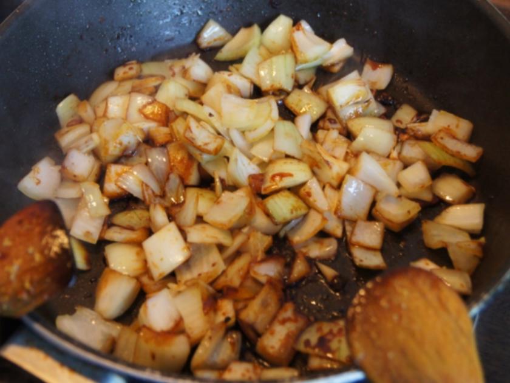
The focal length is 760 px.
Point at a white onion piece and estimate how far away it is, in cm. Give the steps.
Location: (89, 329)
Edge pixels: (57, 317), (115, 338)
Size in pixels = √((115 − 57)² + (338 − 317)²) = 62 px
True size ≈ 2.6 cm
Distance = focal length × true size / size in pixels = 760 × 2.6 / 62 = 31.9 cm
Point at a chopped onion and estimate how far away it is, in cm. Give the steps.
Location: (282, 335)
Edge pixels: (269, 362), (295, 306)
Size in pixels = √((295 − 269)² + (362 − 306)²) = 62 px
True size ≈ 2.5 cm
Distance = focal length × true size / size in pixels = 760 × 2.5 / 62 = 30.6 cm
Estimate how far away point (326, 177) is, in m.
0.361
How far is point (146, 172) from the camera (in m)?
0.360
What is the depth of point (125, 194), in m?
0.364
